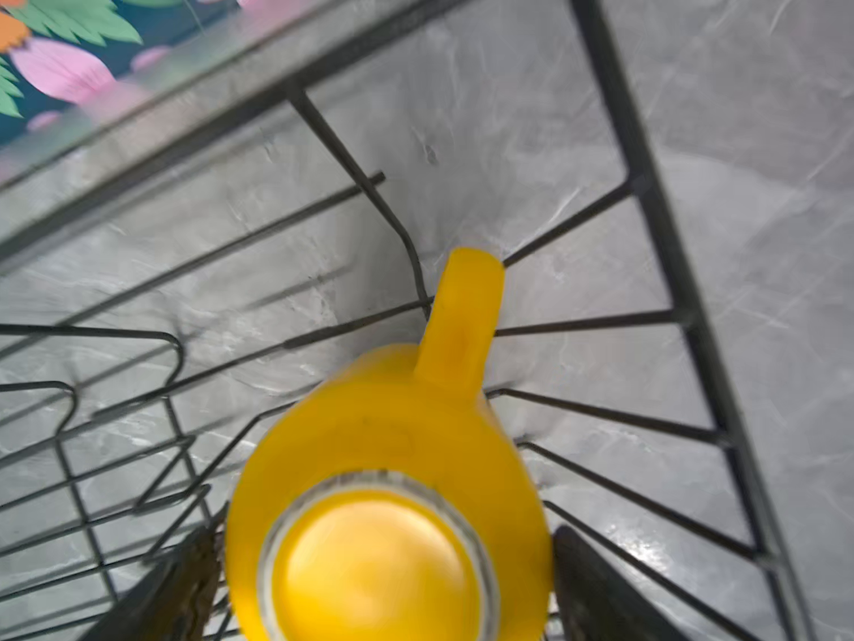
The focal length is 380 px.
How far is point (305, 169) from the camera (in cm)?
20.1
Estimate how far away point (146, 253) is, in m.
0.221
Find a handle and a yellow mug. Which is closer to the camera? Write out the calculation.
Handle: pixel (468, 319), depth ≈ 9.9 cm
Yellow mug: pixel (389, 536), depth ≈ 7.3 cm
Comparison: 7.3 < 9.9
Answer: yellow mug
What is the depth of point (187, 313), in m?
0.219
